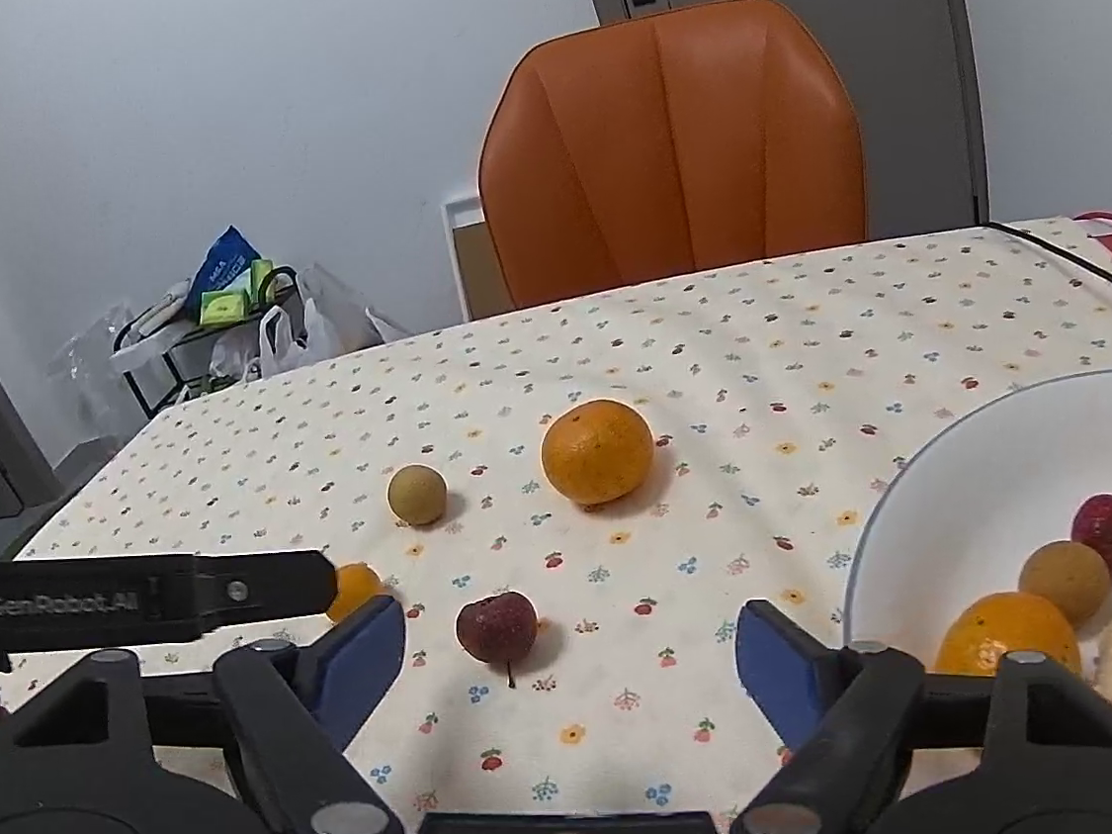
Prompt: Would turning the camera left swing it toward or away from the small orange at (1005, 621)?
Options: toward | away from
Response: away from

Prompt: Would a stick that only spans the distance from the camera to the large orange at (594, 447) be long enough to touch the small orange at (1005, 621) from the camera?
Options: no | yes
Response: yes

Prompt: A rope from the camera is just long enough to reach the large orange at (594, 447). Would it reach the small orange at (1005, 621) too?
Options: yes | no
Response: yes

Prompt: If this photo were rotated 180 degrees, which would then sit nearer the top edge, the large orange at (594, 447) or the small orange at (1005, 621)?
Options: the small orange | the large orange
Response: the small orange

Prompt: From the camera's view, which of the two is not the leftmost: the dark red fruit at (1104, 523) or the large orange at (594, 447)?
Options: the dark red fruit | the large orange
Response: the dark red fruit

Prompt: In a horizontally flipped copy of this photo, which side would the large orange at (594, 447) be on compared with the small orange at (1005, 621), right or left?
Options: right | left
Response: right

